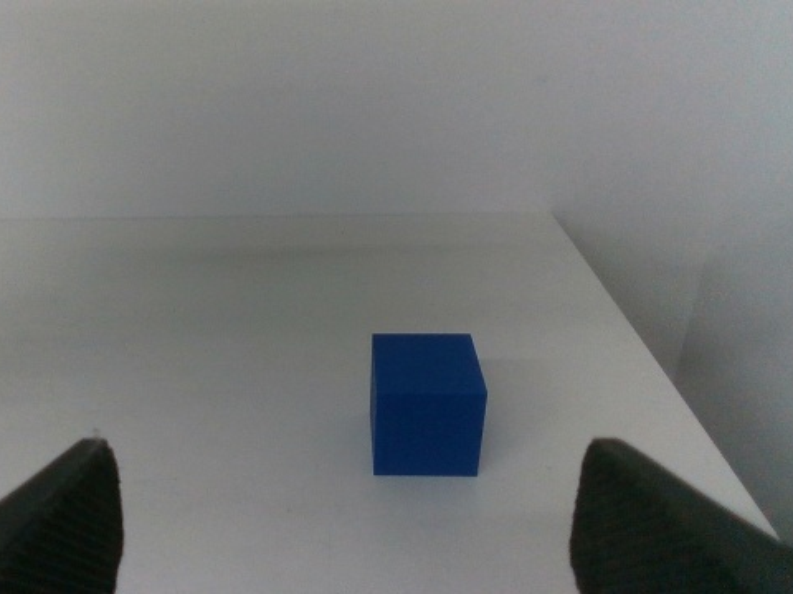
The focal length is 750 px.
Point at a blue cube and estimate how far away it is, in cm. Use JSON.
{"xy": [428, 381], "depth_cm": 33.5}
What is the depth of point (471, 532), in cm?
33.8
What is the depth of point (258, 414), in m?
0.41
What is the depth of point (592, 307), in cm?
50.8
